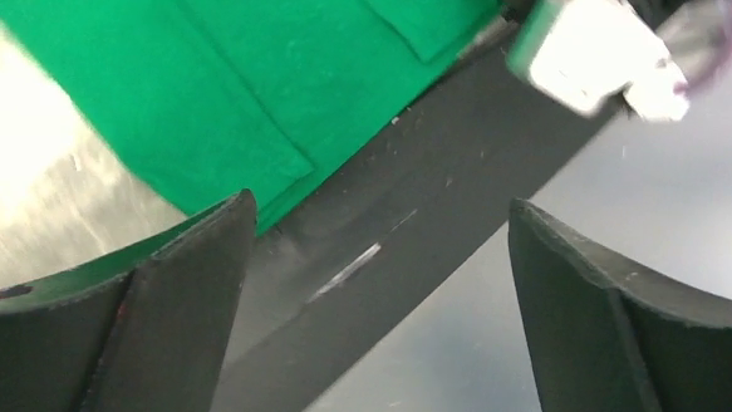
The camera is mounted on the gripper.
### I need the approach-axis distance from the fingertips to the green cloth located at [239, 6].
7.0 inches

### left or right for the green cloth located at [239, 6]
left

